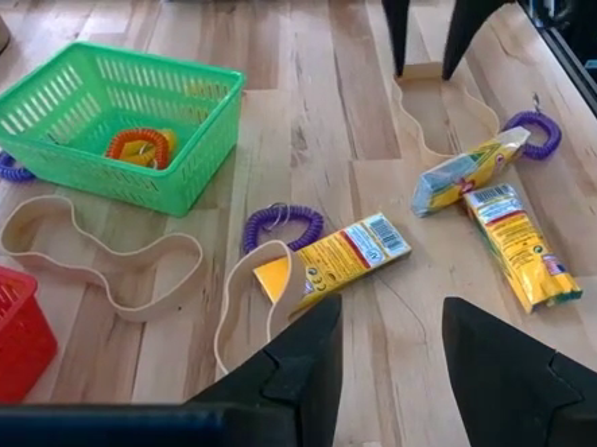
Does reaching the yellow crayon box at (341, 253) mean moving the hand left or right? Answer: left
Still short of the yellow crayon box at (341, 253) after the jaws advance 6.8cm straight ahead? Yes or no? Answer: Yes
